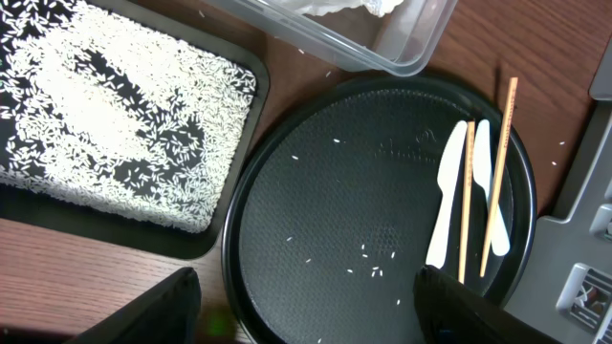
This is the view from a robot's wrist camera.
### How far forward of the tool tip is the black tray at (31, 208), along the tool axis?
14.5 centimeters from the fingertips.

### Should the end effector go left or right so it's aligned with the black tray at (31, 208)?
Left!

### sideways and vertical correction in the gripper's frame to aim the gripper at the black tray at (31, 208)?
Go 23.2 centimeters left and 6.8 centimeters down.

